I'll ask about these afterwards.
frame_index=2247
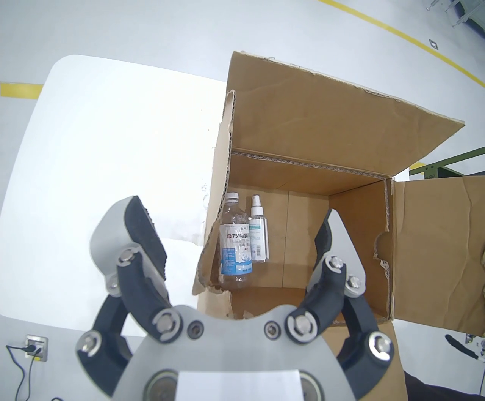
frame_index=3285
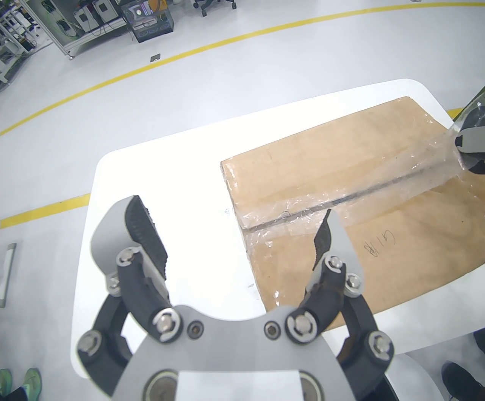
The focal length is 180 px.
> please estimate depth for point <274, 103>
53.0 in.
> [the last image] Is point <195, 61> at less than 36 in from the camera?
No.
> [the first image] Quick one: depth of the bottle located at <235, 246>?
13.2 in.
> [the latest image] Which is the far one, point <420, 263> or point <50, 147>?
Point <50, 147>.
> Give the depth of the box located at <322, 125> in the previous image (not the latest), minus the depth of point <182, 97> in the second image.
-52.9 in.
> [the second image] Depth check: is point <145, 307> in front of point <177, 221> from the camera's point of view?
Yes.
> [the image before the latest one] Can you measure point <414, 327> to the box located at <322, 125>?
68.6 in.
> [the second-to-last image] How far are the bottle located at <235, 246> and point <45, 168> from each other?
16.7 in.
